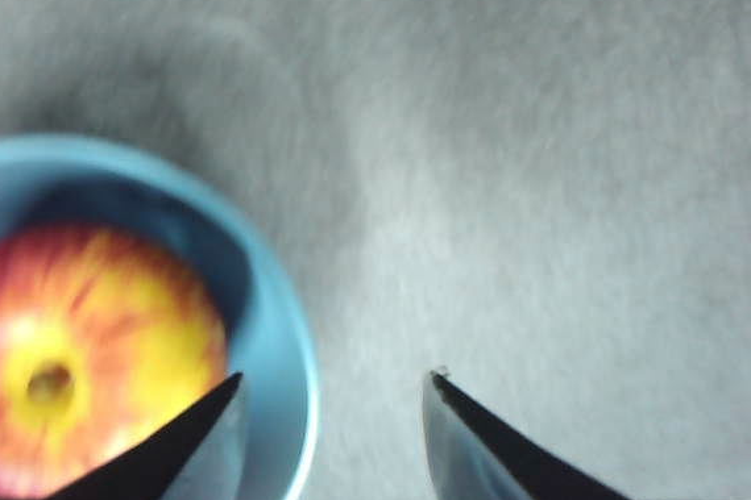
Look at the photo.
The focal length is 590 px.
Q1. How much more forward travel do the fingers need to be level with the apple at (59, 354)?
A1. 0.7 cm

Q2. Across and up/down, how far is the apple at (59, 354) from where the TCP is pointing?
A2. Left 6.5 cm, up 0.5 cm

